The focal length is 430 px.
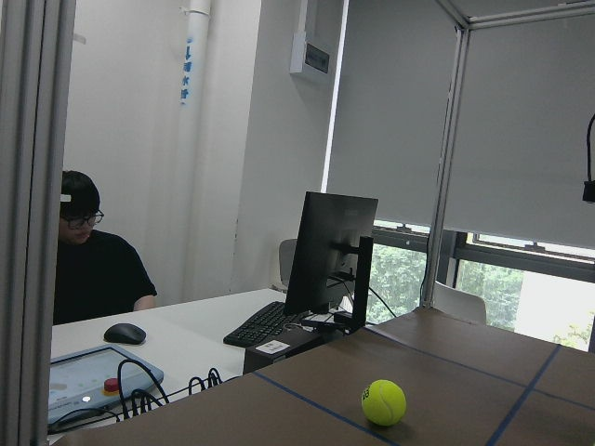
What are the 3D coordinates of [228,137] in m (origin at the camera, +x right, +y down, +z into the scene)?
(-0.390, -0.494, 2.428)

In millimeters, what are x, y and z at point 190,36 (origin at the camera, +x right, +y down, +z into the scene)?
(-600, -1051, 2408)

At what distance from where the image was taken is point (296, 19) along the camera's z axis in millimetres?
2505

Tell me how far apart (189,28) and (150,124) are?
0.61 m

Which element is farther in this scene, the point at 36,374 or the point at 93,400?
the point at 93,400

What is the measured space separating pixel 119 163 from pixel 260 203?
86.0 centimetres

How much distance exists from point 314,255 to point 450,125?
1.979 ft

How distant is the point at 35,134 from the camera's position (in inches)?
17.98

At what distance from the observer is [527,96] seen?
2.30m

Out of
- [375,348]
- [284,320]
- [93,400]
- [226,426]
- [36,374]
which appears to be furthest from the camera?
[284,320]

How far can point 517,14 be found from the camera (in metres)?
1.12

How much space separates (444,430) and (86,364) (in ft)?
2.40

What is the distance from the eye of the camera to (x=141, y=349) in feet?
3.64

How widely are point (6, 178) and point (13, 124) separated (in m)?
0.06

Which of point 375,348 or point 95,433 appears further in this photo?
point 375,348

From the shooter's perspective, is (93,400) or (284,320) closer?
(93,400)

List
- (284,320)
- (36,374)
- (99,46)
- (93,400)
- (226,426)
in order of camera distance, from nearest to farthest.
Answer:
1. (36,374)
2. (226,426)
3. (93,400)
4. (284,320)
5. (99,46)

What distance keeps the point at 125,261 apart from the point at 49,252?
129.2 cm

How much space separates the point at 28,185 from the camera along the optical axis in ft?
1.50

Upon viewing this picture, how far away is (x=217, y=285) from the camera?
251.0 centimetres

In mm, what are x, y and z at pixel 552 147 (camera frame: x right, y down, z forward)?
(1331, -405, 2246)

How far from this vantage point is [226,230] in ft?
8.06

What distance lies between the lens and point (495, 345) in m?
1.12
